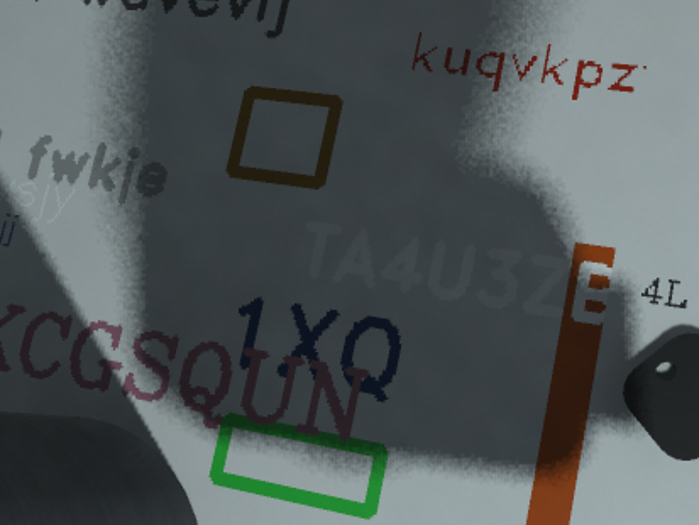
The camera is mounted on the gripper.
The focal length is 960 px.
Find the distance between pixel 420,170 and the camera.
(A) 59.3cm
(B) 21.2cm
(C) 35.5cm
(B)
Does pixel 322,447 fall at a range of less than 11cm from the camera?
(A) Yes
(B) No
(B)
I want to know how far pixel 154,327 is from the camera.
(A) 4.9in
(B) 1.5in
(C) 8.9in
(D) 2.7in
(C)
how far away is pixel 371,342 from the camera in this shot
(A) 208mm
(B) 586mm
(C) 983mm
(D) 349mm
(A)
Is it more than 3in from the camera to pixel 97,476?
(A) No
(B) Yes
(B)
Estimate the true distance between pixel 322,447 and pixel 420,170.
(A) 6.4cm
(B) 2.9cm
(A)
